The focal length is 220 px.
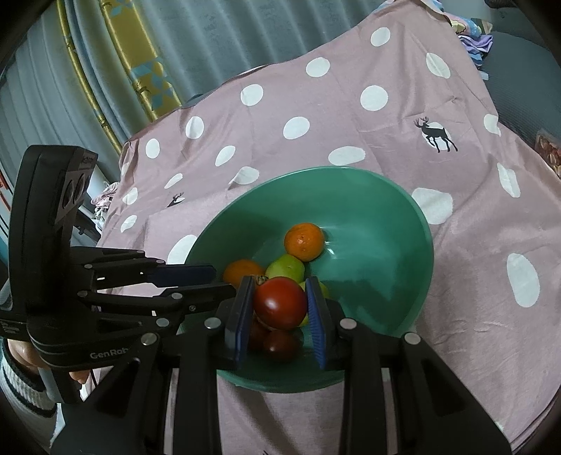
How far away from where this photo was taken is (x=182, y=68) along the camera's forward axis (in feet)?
2.344

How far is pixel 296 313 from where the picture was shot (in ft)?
0.331

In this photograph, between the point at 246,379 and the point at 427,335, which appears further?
the point at 427,335

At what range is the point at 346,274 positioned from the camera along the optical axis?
0.203 m

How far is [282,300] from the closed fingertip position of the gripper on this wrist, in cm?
2.8

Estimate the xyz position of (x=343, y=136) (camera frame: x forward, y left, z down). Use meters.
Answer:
(0.400, -0.126, -0.189)

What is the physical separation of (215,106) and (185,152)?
0.174 metres

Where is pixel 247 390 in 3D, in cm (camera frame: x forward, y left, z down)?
(13.9, 2.9, 13.4)

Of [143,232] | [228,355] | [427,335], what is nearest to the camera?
[228,355]

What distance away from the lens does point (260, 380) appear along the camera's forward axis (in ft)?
0.322

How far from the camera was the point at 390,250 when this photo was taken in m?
0.184

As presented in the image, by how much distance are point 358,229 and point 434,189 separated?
0.469 ft

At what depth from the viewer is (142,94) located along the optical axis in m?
0.734

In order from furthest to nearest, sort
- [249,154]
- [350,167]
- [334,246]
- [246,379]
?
1. [249,154]
2. [334,246]
3. [350,167]
4. [246,379]

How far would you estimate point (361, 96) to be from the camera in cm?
40.0

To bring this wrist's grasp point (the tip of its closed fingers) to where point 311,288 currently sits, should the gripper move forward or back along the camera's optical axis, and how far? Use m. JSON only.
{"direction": "back", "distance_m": 0.023}

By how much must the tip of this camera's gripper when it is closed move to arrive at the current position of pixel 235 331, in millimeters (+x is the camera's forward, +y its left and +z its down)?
(-56, 18, 2)

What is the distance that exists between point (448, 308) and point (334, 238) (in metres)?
0.141

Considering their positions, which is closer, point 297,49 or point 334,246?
point 334,246

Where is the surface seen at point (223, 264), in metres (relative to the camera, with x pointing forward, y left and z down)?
(0.224, 0.063, 0.038)

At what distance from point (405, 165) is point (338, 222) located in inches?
6.96

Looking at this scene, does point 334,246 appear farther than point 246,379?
Yes

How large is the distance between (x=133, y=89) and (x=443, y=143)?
134.1 cm

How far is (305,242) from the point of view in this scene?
213 mm

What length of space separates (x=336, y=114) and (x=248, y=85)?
0.906 ft

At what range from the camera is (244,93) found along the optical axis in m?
0.516

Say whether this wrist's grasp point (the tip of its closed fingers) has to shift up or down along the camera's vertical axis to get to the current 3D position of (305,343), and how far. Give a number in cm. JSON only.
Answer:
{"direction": "down", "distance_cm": 6.4}
